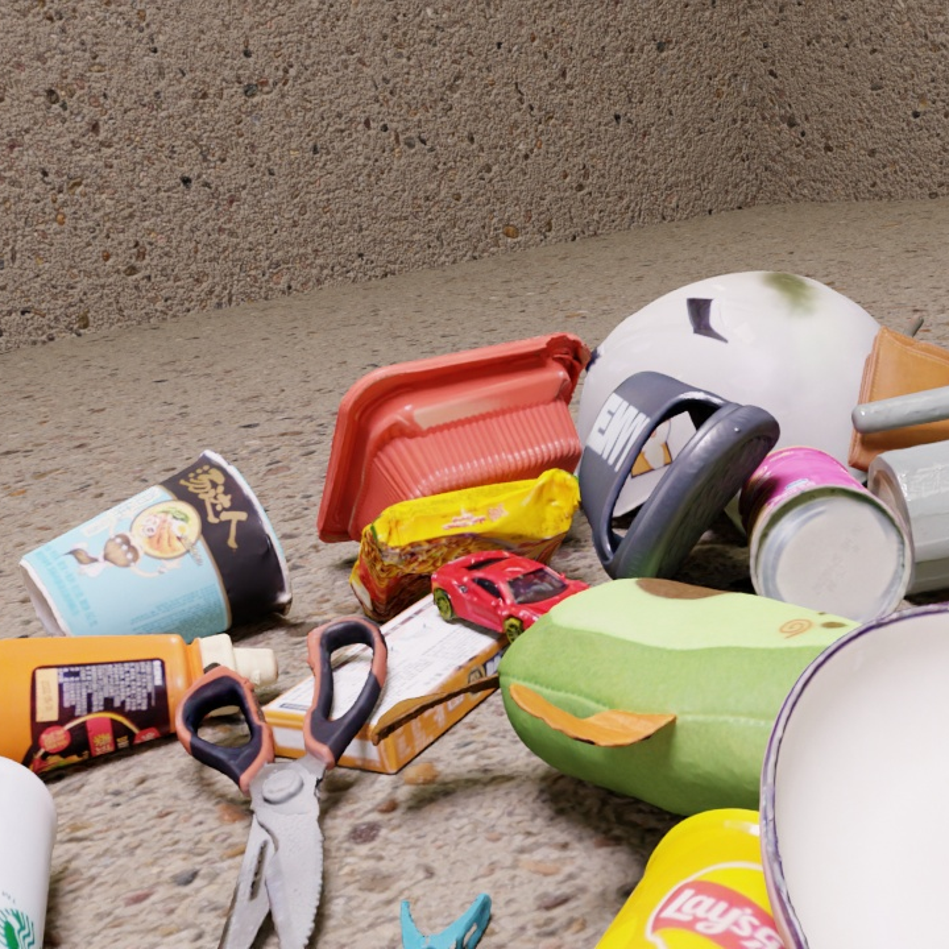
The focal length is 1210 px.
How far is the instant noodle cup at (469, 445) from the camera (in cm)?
76.8
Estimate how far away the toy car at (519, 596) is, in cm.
61.7
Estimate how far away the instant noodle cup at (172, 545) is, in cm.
69.8
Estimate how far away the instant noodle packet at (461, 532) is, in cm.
71.2
